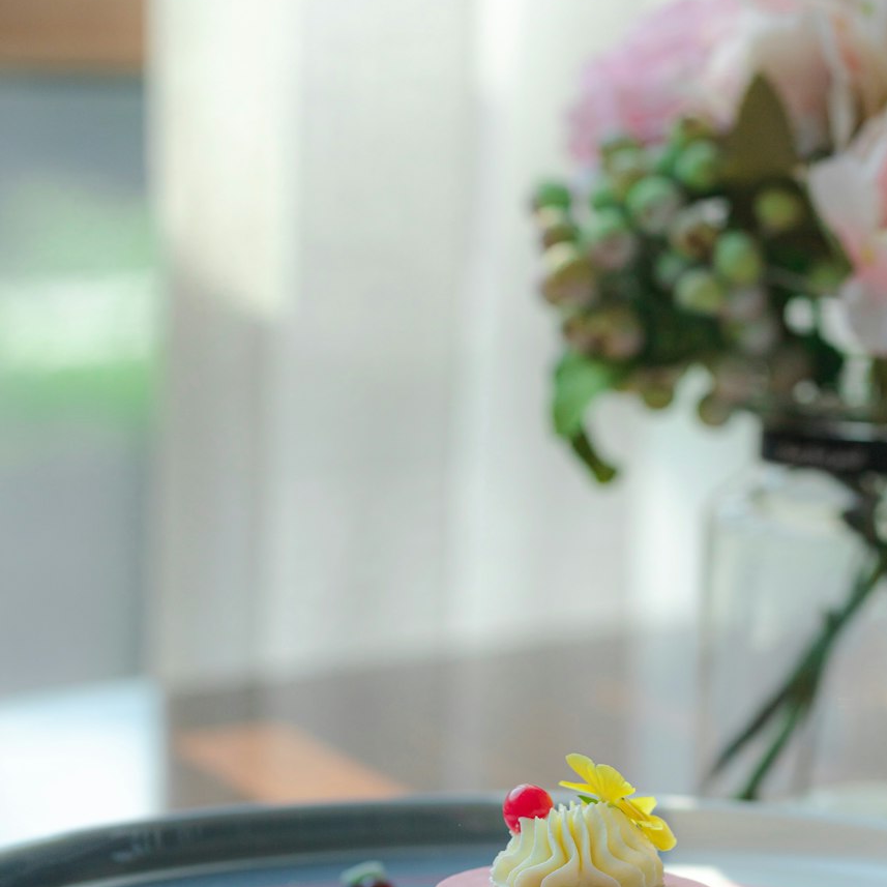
Q1. How wide is the green berry cluster at (684, 274) from the gripper's point of view? Measure in m. Digits only.
A1. 0.088

Q2. From the image, estimate how long the yellow flower garnish at (619, 798) really is. Measure in m. Digits only.
A2. 0.033

Q3. Checking: how far is the green berry cluster at (684, 274) from the yellow flower garnish at (619, 798)? Measure in m. Digits only.
A3. 0.224

Q4. camera to the yellow flower garnish at (619, 798) distance pls
Measure in m. Digits only.
A4. 0.688

